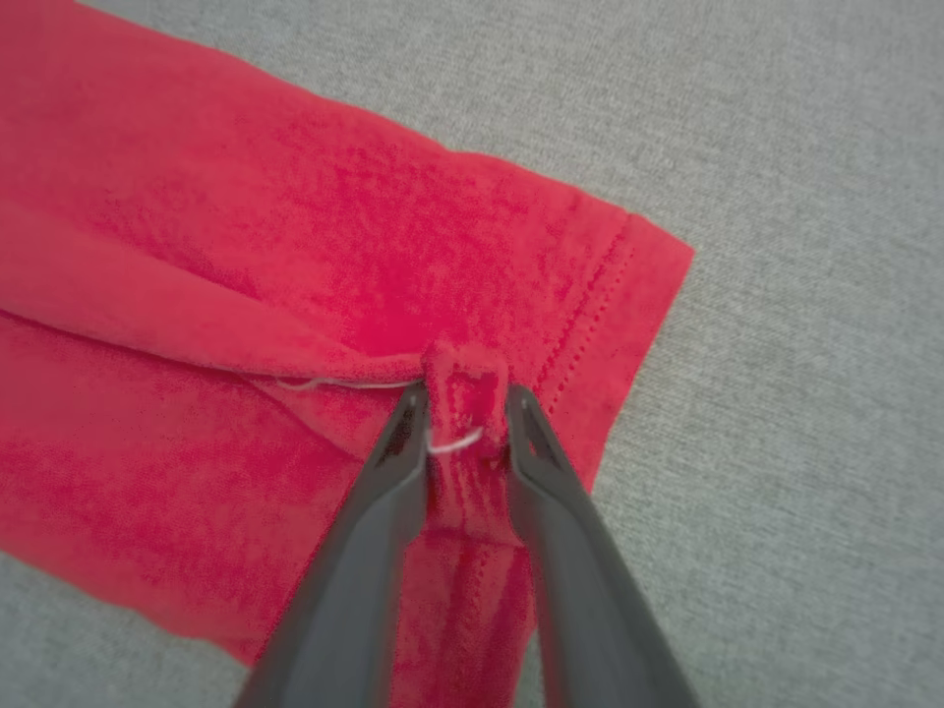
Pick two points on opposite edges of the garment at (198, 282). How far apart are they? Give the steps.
Physical span: about 13.7 cm
Endpoints: (82, 588), (276, 79)
Span in pixels = sqrt((276 - 82)^2 + (588 - 79)^2) = 545 px
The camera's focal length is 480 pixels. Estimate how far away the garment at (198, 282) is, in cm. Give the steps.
Distance from the camera = focal length * physical span / span in pixels = 480 * 13.7 / 545 = 12.1 cm
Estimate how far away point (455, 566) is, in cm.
10.4
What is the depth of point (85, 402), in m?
0.12
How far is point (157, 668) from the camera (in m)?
0.11
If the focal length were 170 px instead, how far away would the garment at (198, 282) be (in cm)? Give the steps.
Distance from the camera = focal length * physical span / span in pixels = 170 * 13.7 / 545 = 4.3 cm
